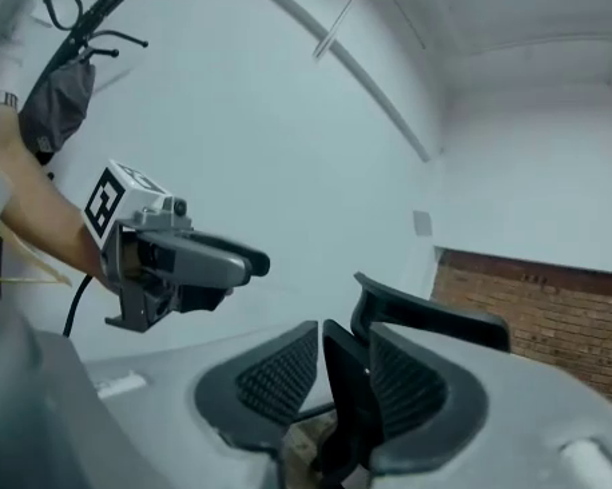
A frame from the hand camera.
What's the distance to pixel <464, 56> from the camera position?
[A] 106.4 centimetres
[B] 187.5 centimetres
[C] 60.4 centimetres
A
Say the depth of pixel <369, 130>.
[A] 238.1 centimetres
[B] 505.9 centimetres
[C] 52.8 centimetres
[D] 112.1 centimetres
D
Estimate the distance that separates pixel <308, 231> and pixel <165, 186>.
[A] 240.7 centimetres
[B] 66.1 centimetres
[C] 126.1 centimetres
B
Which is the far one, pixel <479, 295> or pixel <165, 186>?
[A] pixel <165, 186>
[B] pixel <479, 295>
B
